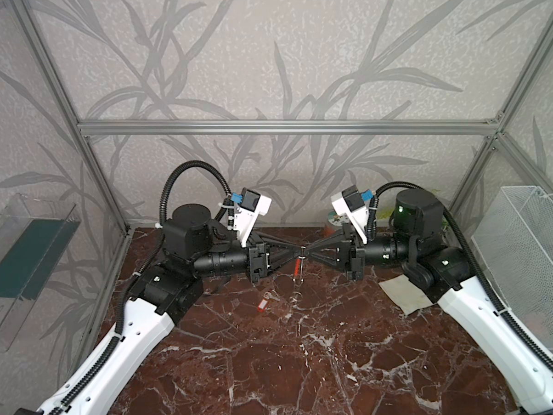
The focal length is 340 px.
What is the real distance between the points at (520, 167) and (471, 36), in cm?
35.5
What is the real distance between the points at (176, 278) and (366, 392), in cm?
61.3
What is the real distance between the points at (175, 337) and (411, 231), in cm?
70.7
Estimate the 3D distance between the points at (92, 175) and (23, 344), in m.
0.538
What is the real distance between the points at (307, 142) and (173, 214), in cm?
65.8
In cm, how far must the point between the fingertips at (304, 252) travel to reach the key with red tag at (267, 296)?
46.3
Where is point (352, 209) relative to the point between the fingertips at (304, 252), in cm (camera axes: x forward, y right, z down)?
-6.1, 7.2, -6.9
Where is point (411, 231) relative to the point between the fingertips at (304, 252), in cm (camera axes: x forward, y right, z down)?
-7.5, 16.3, -3.3
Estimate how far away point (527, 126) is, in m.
0.901
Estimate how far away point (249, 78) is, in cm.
89.1
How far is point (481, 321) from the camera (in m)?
0.464
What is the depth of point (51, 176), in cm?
89.5
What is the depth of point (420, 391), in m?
0.862
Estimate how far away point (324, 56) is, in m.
0.854
